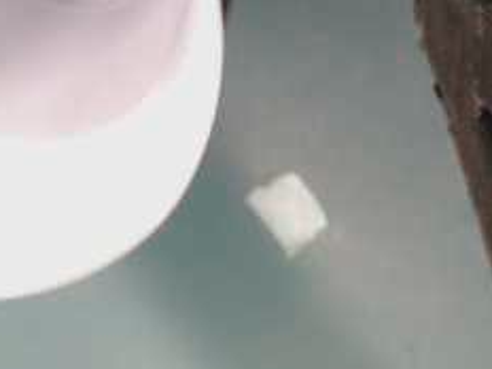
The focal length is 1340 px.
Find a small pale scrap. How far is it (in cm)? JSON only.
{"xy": [285, 204], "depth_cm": 27.6}
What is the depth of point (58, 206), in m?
0.193
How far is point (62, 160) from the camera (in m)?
0.203
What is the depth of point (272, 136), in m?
0.270
